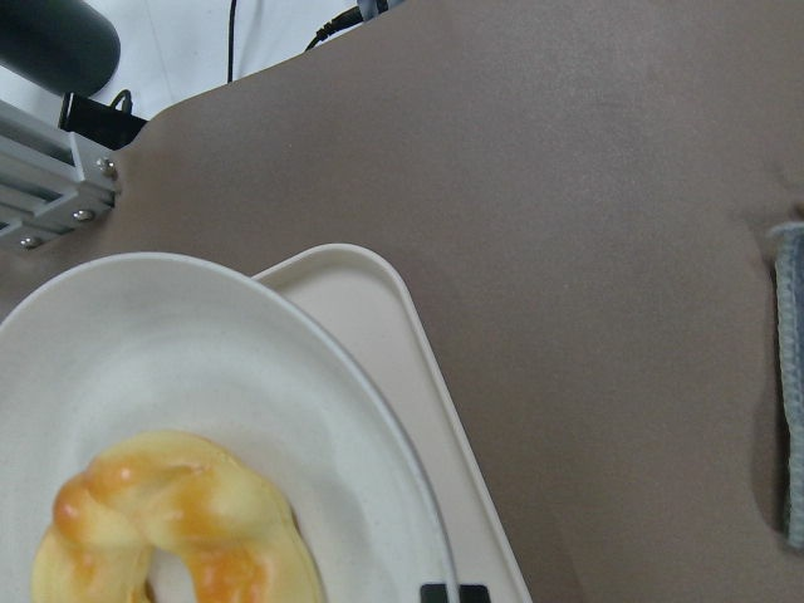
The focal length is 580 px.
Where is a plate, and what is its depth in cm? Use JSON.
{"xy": [135, 342], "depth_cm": 19.2}
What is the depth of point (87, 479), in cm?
17.7
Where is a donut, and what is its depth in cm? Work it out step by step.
Location: (166, 490)
Edge pixels: (53, 516), (292, 516)
Apparent size = 292 - 53 = 239 px
True size ≈ 7.3 cm
Distance = focal length * true size / apparent size = 580 * 7.3 / 239 = 17.7 cm
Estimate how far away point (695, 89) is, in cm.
22.2
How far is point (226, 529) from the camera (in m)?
0.172
